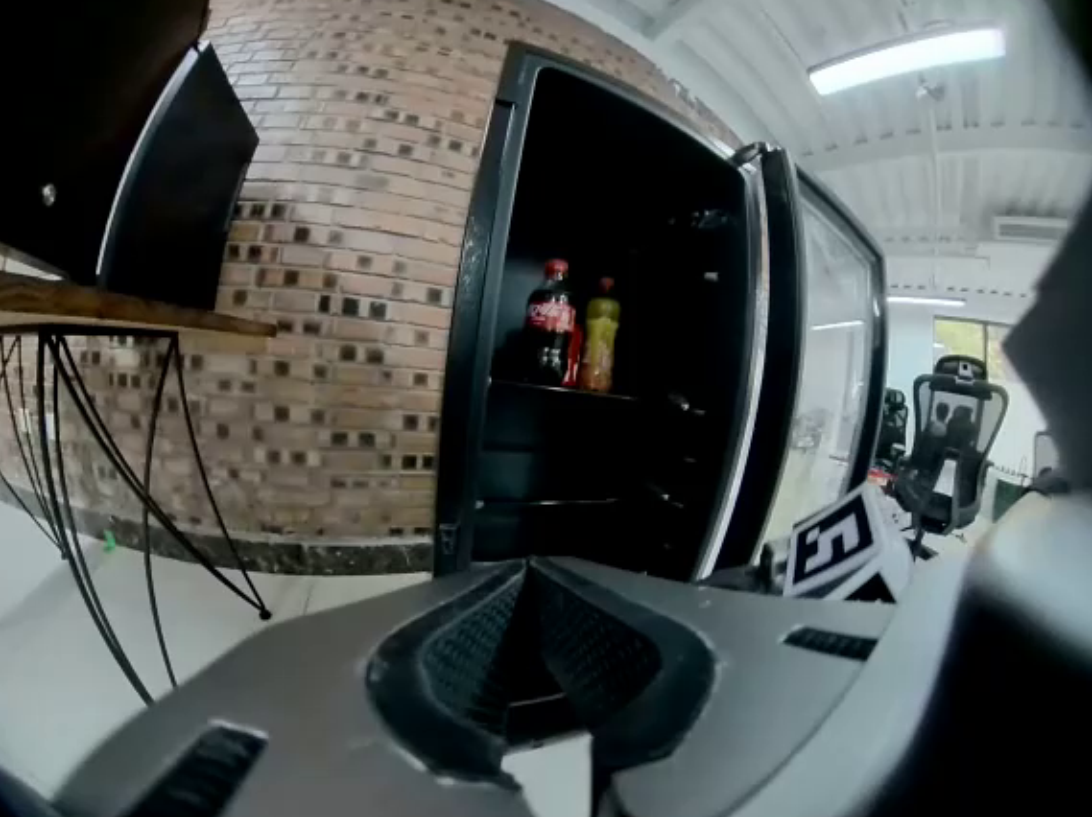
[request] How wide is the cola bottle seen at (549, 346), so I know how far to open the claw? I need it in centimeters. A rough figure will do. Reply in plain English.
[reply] It measures about 6 centimeters.
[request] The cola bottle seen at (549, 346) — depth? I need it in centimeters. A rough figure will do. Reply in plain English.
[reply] Close to 35 centimeters.
